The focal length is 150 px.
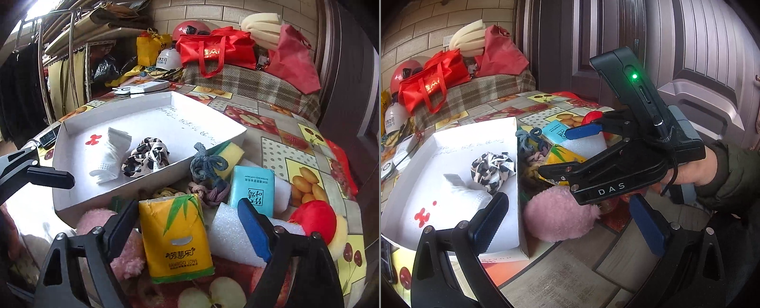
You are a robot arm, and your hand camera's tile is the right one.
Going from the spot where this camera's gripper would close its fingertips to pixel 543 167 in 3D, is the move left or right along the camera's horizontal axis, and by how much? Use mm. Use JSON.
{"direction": "left", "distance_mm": 27}

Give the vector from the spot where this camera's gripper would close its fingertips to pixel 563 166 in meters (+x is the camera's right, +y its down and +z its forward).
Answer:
(-0.005, -0.023, 0.016)

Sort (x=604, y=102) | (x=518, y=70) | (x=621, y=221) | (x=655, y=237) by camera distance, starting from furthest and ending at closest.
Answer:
(x=604, y=102)
(x=518, y=70)
(x=621, y=221)
(x=655, y=237)

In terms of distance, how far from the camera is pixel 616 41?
54.1cm

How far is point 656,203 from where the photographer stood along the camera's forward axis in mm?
178

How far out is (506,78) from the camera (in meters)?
0.652

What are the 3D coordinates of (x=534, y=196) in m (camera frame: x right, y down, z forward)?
(-0.034, 0.044, 0.144)

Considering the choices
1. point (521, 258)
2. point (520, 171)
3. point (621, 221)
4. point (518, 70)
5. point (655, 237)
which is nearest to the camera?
point (655, 237)

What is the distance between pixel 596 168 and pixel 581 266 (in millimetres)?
101

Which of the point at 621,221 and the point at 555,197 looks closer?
the point at 555,197

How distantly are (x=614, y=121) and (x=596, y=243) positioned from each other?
0.149 meters

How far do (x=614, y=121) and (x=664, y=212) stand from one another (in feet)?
0.482

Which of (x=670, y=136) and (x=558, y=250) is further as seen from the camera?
(x=558, y=250)

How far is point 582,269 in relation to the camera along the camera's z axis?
111 millimetres

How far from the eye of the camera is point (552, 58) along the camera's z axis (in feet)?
2.609

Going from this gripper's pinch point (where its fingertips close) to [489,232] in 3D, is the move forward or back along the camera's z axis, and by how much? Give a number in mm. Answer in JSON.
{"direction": "back", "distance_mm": 58}

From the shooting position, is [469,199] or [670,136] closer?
[670,136]

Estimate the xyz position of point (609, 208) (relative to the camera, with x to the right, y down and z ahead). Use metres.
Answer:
(0.053, 0.070, 0.176)

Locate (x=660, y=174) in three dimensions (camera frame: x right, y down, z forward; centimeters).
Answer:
(6.8, 1.5, 9.1)

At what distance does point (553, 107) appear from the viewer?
0.494 m

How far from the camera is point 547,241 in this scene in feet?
0.451

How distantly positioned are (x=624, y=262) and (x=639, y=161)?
110 millimetres

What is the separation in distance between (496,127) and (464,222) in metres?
0.290

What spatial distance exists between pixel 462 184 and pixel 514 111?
0.367 m

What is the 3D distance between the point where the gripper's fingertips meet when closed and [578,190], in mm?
21

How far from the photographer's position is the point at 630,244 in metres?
0.132

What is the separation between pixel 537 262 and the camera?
0.379ft
